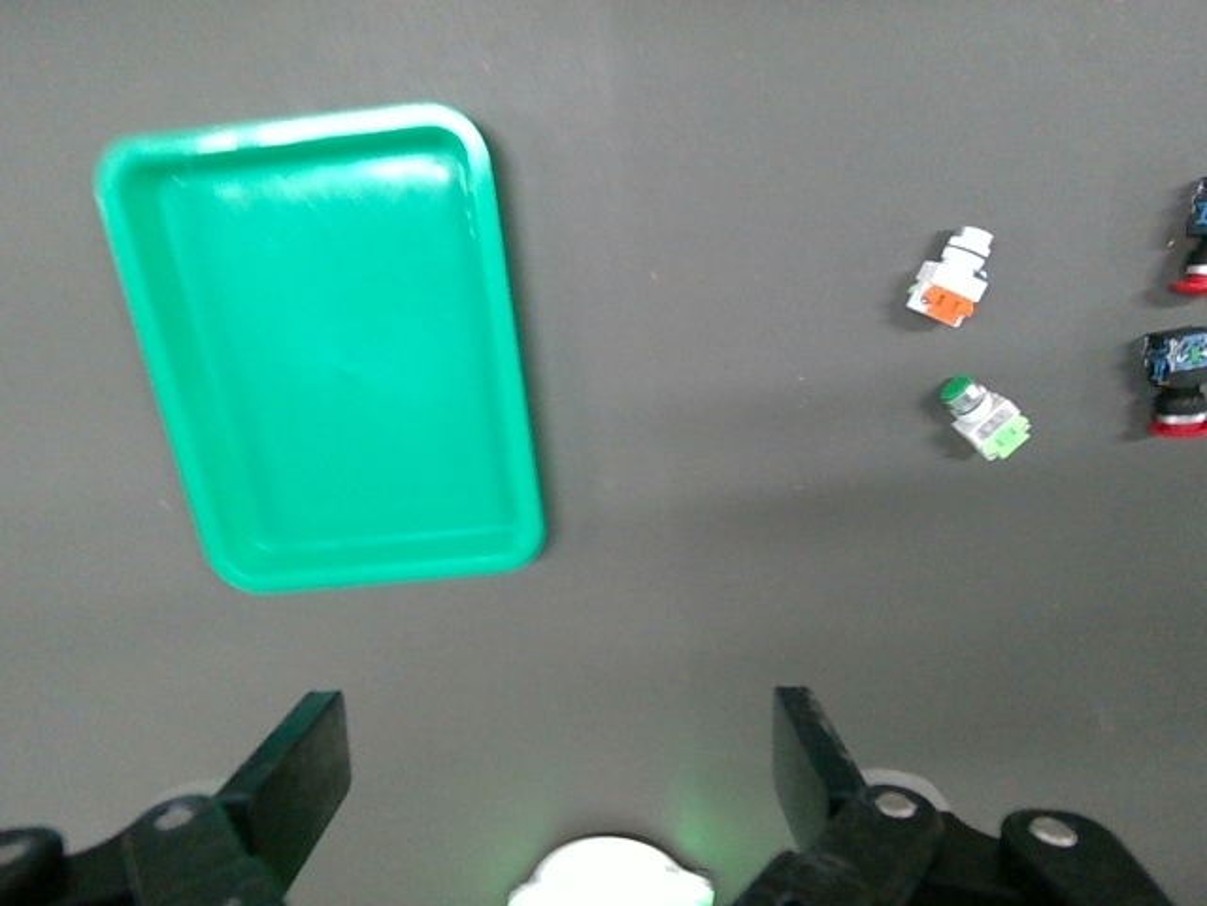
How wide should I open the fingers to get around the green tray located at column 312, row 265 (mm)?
Approximately 264 millimeters.
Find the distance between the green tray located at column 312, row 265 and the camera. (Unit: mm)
Approximately 520 millimeters.
